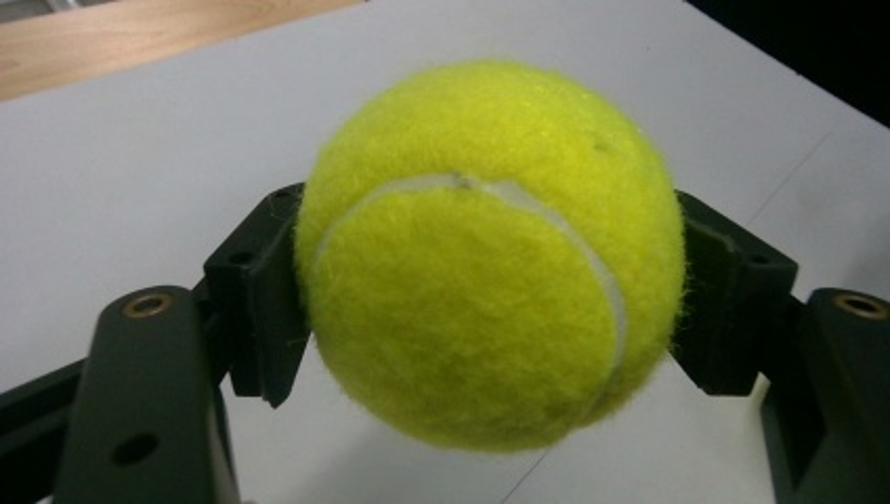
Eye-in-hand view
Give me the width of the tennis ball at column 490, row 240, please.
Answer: Approximately 6.6 cm.
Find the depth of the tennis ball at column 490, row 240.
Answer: Approximately 6.2 cm.
